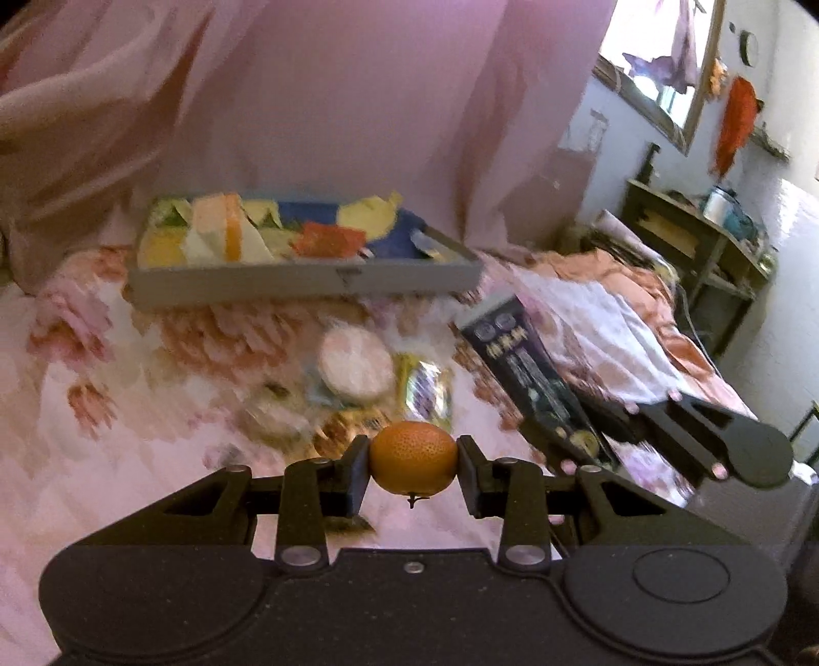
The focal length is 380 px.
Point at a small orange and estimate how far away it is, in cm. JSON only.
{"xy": [413, 457], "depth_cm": 12.5}
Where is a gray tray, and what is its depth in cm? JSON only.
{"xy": [302, 282], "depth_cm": 30.4}
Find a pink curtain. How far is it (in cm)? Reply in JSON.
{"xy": [359, 103], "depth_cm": 48.6}
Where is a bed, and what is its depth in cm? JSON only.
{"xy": [103, 487], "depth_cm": 18.6}
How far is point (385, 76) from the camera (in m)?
0.472
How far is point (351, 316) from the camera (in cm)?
36.9
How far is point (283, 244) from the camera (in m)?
0.404
